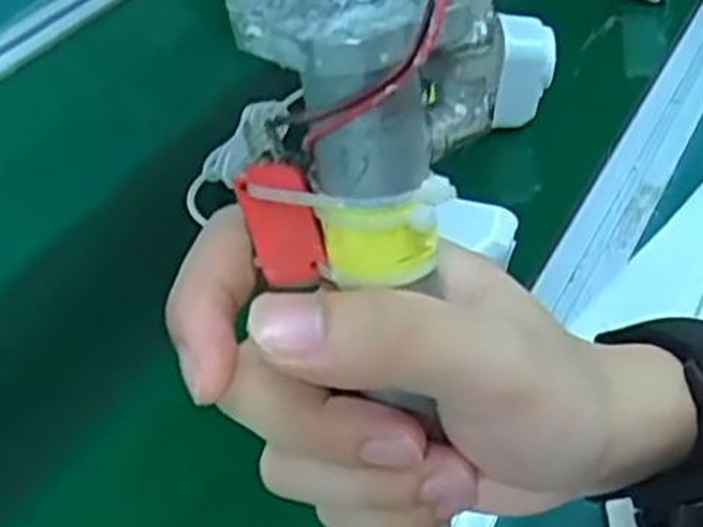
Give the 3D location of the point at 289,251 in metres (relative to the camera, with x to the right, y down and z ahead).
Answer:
(-0.014, -0.003, 0.210)

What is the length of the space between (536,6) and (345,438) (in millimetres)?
643

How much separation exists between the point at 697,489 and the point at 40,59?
1.754ft

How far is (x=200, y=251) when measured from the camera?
0.713 feet

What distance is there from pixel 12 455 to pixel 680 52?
483 mm

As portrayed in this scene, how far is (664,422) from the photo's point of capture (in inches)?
9.56

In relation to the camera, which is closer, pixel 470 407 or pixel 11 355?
pixel 470 407

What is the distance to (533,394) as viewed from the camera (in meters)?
0.20

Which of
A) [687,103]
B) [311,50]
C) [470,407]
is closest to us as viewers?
[311,50]

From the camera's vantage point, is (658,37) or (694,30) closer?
(694,30)

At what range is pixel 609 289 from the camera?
1.521 feet

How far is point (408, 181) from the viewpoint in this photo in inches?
7.47

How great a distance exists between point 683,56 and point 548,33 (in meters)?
0.12

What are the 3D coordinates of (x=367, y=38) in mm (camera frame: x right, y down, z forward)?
(3, -41, 161)

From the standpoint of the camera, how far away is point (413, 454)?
215 millimetres

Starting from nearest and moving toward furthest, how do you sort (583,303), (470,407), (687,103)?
(470,407), (583,303), (687,103)

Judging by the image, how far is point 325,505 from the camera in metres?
0.23

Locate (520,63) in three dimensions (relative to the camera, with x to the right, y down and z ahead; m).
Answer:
(0.103, -0.122, 0.530)

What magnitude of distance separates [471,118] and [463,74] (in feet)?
0.04

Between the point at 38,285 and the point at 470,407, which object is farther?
the point at 38,285

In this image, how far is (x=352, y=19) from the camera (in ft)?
0.55

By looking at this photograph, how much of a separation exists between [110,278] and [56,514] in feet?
0.41

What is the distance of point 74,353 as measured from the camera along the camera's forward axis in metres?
0.49
